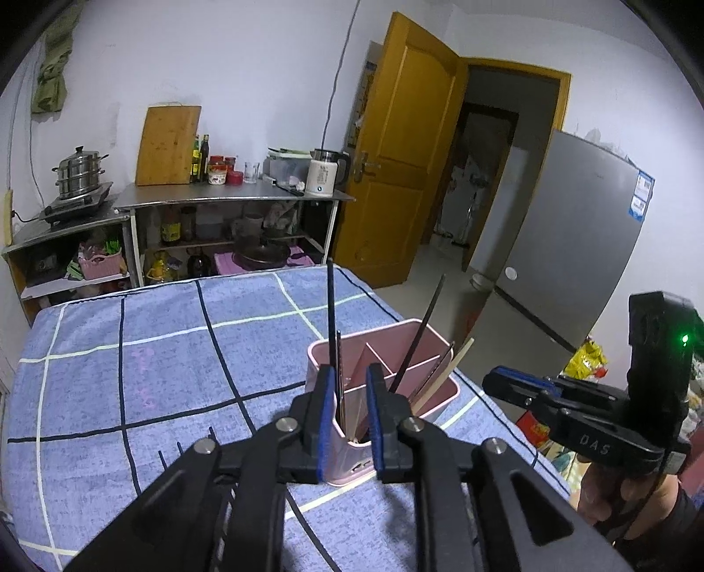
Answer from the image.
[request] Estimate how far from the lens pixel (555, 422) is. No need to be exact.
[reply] About 11 centimeters
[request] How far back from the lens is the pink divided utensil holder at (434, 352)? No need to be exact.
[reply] About 29 centimeters
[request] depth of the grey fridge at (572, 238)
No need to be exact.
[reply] About 75 centimeters
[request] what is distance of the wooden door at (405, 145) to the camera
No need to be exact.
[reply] About 147 centimeters
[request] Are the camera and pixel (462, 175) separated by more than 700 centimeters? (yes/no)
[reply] No
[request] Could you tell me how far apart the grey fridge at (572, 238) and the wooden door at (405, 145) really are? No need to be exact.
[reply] About 114 centimeters
